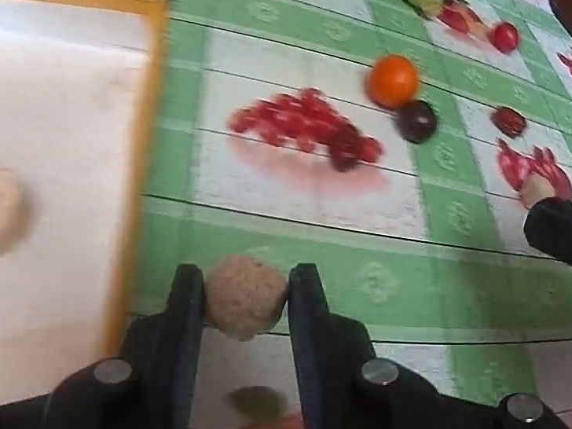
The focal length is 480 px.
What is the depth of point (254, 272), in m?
0.120
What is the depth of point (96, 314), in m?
0.179
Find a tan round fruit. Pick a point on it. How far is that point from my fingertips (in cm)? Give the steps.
Where the fingertips would meet: at (242, 280), depth ≈ 13.1 cm
Tan round fruit: at (247, 306), depth ≈ 11.6 cm
Forward = object depth − fingertip depth = 11.6 − 13.1 = -1.5 cm
Right of the fingertips ≈ 0.1 cm
Down from the fingertips ≈ 0.3 cm
Total distance = √(forward² + right² + down²) = √((-1.5)² + 0.1² + 0.3²) = 1.5 cm
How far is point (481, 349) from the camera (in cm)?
21.7
